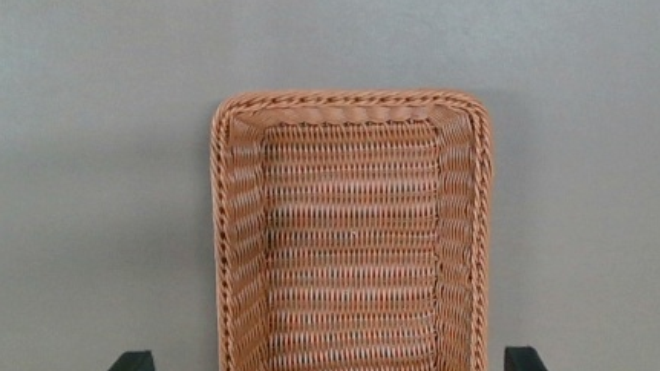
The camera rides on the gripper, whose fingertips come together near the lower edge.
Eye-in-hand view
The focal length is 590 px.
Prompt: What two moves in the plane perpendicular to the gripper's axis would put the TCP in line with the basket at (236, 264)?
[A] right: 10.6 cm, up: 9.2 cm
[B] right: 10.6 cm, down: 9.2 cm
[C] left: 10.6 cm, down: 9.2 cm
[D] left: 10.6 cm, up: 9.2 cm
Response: [C]

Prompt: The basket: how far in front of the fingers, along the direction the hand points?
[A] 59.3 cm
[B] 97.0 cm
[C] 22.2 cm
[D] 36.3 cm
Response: [D]

